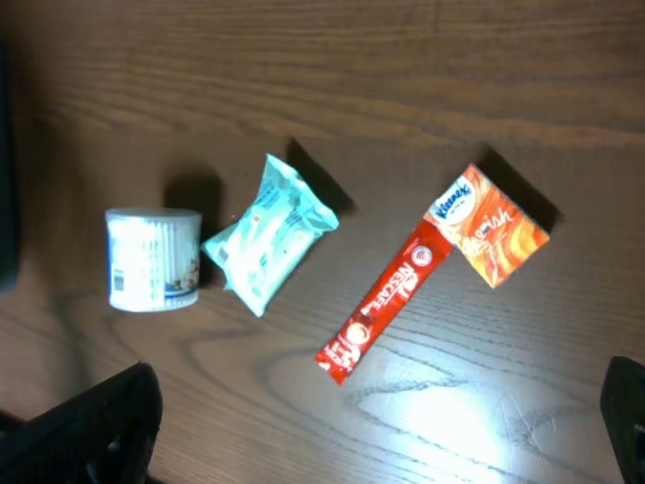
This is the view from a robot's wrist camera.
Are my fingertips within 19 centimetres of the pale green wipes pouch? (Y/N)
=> N
